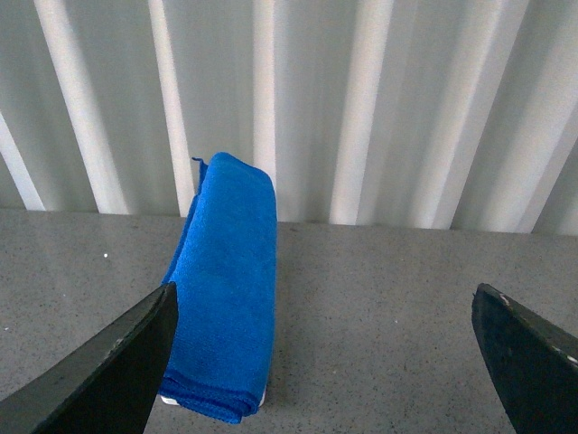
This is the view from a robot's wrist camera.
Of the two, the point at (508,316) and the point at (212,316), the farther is the point at (212,316).
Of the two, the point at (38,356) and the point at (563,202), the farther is the point at (563,202).
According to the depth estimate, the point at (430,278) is 0.556 m from the camera.
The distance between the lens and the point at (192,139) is 0.593 m.
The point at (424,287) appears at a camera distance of 0.539 m.
